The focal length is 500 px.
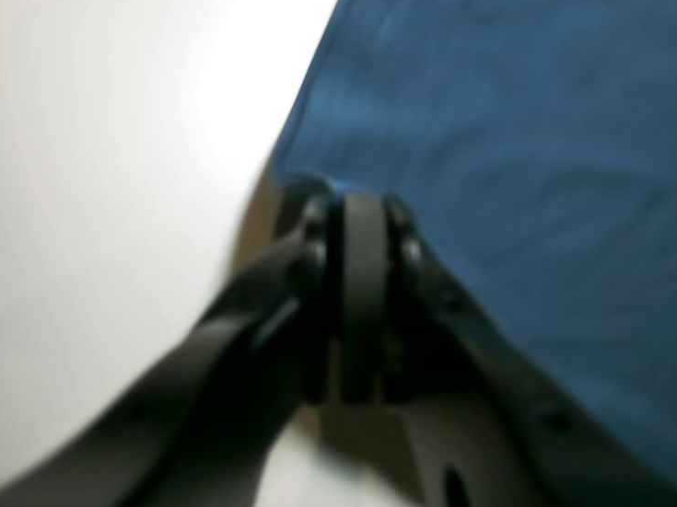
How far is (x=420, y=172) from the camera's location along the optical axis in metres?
0.217

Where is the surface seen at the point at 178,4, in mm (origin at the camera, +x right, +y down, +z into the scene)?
(-63, -98, 198)

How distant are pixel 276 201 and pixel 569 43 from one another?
0.585 feet

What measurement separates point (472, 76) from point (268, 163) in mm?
108

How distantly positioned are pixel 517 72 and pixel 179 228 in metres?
0.175

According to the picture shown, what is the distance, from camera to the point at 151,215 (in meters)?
0.184

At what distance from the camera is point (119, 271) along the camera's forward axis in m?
0.178

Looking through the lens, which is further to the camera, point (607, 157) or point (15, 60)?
point (607, 157)

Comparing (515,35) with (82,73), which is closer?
(82,73)

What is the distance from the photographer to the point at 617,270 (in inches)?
9.56

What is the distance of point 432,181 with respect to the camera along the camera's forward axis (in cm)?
21.9

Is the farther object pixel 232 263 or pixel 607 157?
pixel 607 157

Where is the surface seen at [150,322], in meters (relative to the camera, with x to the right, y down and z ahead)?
(-0.066, 0.024, 0.178)

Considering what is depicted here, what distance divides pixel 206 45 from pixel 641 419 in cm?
25.5

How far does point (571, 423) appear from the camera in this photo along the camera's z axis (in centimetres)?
6.3

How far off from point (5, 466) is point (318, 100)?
0.170 meters

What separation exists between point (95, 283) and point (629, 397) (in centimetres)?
23.7

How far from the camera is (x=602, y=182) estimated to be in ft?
0.815

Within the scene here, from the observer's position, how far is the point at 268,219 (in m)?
0.196

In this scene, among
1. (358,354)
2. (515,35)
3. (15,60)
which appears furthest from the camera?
(515,35)

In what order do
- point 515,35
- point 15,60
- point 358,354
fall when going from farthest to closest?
point 515,35
point 15,60
point 358,354

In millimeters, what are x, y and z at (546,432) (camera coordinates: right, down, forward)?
(26, 22, 61)

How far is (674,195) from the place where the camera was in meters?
0.262
